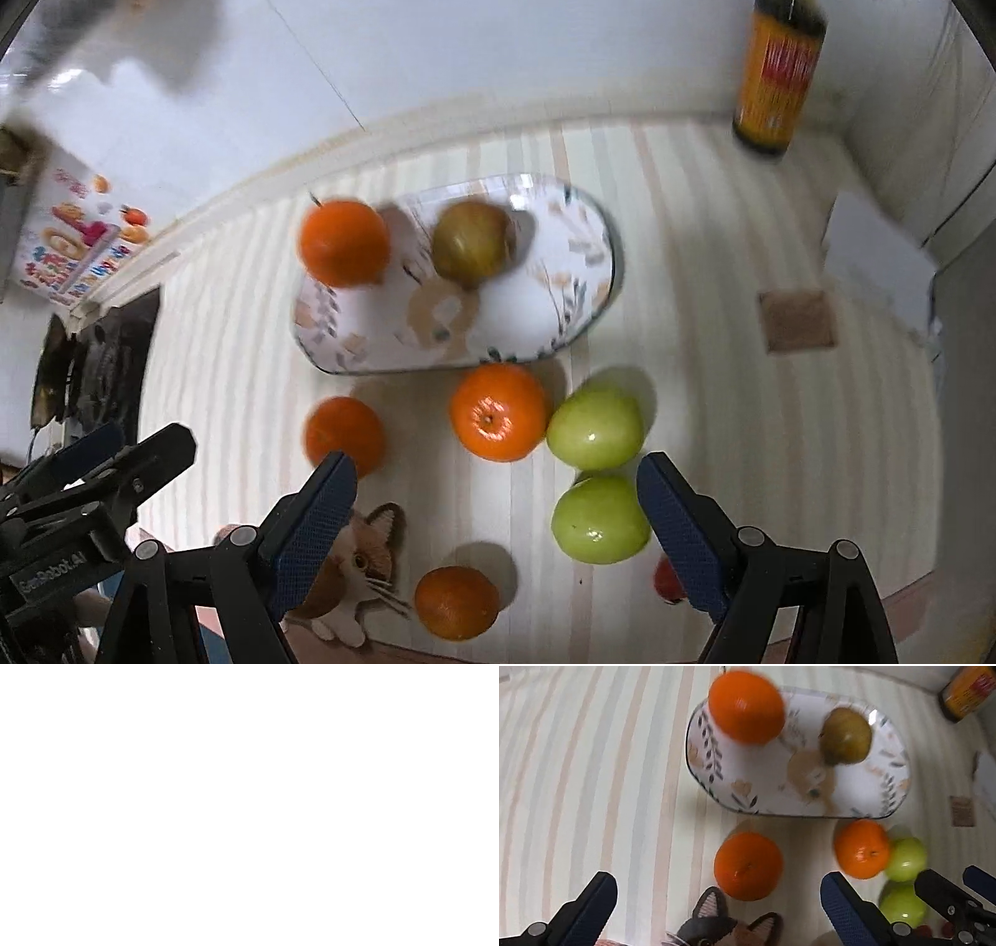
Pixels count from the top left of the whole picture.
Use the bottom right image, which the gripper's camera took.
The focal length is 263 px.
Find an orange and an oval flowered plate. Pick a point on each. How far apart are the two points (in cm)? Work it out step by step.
Orange: pixel (745, 704), depth ≈ 23.9 cm
Oval flowered plate: pixel (865, 790), depth ≈ 28.6 cm
Difference in the image plane ≈ 17.4 cm
Depth difference = 28.6 - 23.9 = 4.7 cm
Total distance = √(difference in the image plane² + depth difference²) = √(17.4² + 4.7²) = 18.0 cm
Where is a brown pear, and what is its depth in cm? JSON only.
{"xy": [846, 737], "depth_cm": 24.5}
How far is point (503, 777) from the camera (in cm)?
30.0
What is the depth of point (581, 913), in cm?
7.6
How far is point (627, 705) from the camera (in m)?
0.33
